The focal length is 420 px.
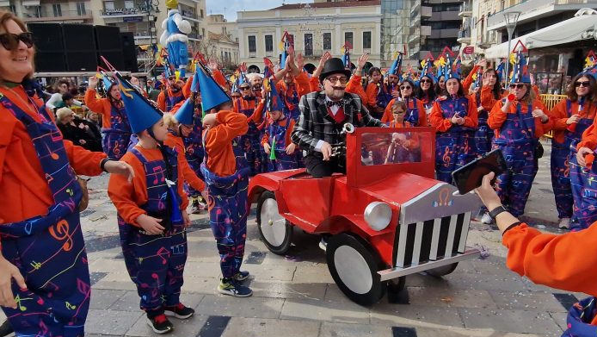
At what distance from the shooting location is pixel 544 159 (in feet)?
32.1

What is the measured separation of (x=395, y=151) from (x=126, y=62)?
17694mm

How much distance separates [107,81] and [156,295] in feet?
13.0

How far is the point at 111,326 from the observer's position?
11.7 feet

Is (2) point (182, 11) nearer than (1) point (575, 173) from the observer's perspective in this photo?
No

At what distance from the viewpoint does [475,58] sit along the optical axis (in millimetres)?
27993

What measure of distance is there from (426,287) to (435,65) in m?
8.36

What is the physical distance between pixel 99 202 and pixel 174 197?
5.00 meters

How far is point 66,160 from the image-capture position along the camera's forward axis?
2.36 m

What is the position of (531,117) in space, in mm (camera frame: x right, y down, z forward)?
(3136, -685, 5364)

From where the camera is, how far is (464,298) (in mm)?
3722

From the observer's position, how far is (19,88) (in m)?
2.25

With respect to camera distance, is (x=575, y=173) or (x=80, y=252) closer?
(x=80, y=252)

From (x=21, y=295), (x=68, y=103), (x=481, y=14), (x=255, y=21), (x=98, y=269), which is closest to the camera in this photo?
(x=21, y=295)

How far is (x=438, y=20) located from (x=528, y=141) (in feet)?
206

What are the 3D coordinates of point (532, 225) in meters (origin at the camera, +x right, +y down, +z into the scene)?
(3.27, 0.79, 5.53)

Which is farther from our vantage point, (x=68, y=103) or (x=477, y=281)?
(x=68, y=103)

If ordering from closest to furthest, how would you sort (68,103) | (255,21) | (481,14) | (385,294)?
(385,294)
(68,103)
(481,14)
(255,21)

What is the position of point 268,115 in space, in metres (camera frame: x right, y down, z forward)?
(-0.47, -0.88, 7.25)

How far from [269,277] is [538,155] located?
13.2ft

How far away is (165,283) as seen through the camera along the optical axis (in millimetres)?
3529

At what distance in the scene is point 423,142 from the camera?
3.84 m

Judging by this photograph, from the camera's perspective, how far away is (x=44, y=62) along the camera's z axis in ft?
56.5
